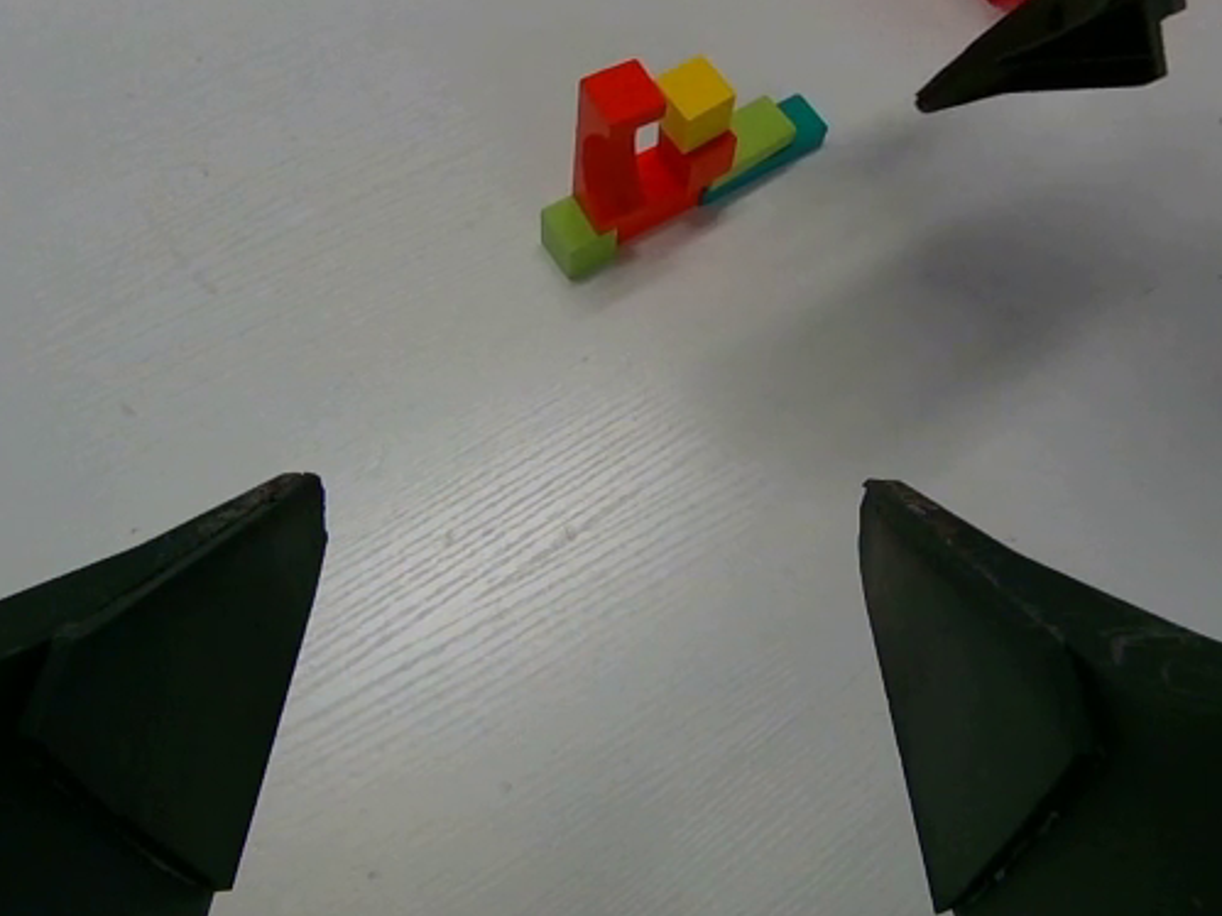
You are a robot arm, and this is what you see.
Can you tell me if the yellow cube seen at (696,89) is too wide for a gripper that opens to 2.9 in?

No

Keeping the camera still, which direction would the teal block seen at (811,126) have to move to be centred left-to-right in the image? Answer left or right.

Left

